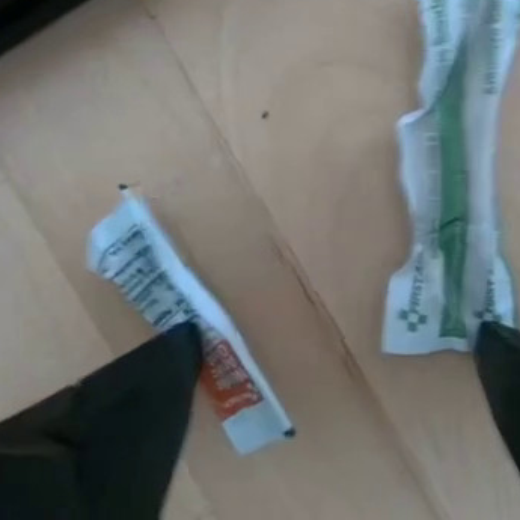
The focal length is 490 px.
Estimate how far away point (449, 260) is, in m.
0.11
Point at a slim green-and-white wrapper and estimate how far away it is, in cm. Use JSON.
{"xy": [451, 287], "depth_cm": 11.5}
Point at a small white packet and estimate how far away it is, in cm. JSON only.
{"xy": [131, 256], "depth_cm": 11.0}
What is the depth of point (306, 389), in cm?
12.4
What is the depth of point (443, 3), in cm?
10.9
